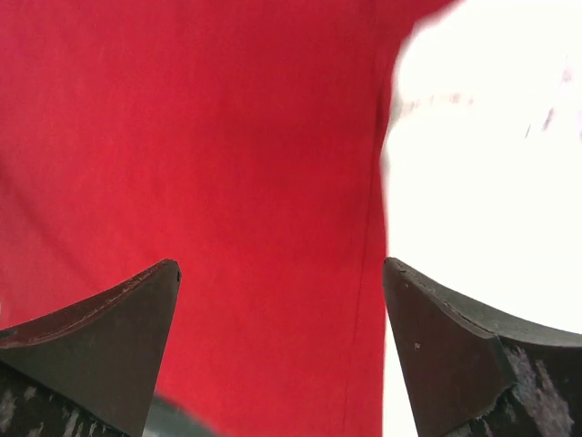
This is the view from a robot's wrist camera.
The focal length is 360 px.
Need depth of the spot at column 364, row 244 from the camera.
24.5 cm.

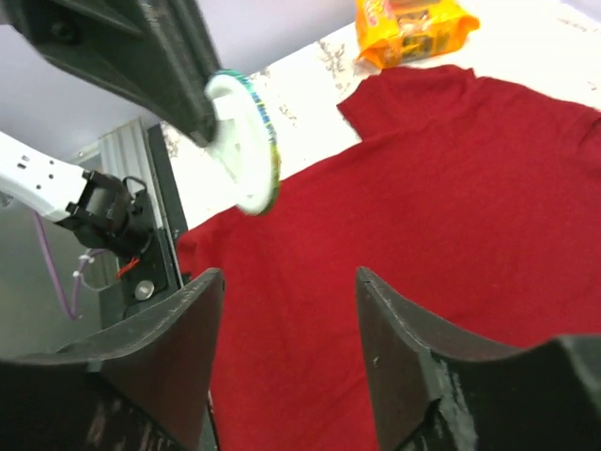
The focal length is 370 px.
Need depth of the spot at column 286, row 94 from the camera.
66.0 cm.

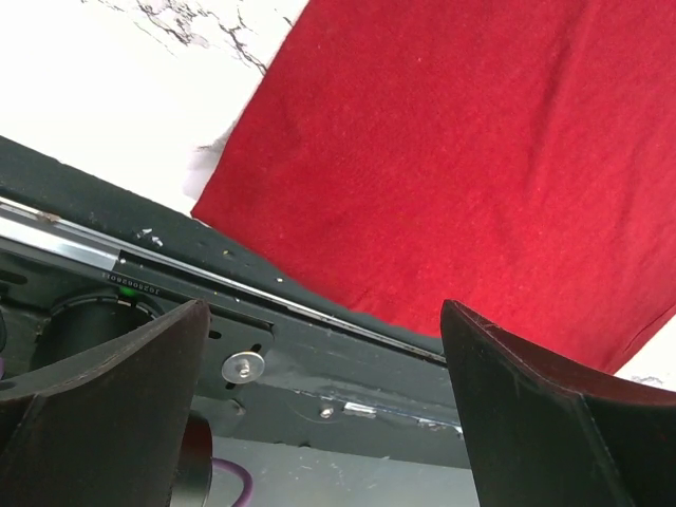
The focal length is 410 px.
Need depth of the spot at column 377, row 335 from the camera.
33.7 cm.

